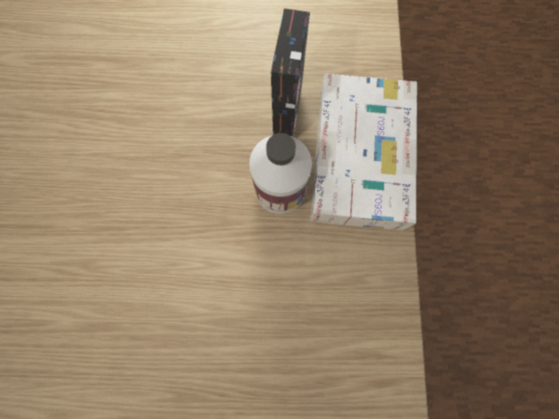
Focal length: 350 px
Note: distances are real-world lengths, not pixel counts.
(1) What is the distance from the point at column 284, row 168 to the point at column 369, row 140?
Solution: Roughly 14.9cm
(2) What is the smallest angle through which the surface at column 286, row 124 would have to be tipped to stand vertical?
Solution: Roughly 0 degrees
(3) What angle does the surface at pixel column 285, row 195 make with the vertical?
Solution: Roughly 1 degree
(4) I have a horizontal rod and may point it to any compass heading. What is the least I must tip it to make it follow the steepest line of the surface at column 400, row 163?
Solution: Roughly 0 degrees
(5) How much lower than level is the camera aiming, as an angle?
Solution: Roughly 76 degrees
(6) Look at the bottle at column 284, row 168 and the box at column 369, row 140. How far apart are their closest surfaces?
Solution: Roughly 1.0cm
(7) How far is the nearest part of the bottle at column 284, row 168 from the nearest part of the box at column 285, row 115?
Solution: Roughly 3.7cm
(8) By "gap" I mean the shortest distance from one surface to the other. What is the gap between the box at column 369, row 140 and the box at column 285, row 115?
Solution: Roughly 2.9cm
